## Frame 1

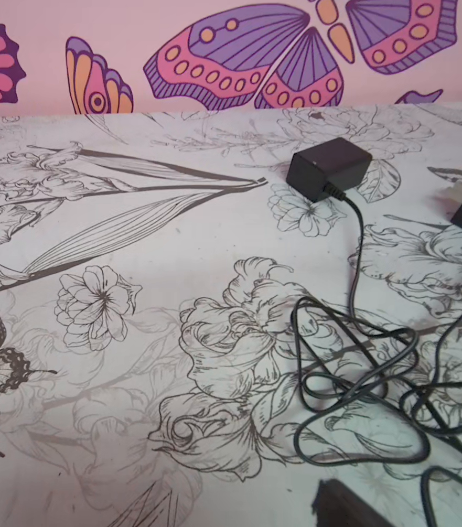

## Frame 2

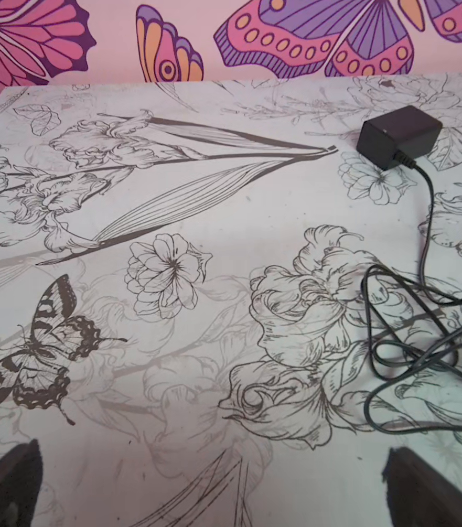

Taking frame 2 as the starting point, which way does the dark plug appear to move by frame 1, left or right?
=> Left
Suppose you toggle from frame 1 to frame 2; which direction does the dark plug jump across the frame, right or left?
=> Right
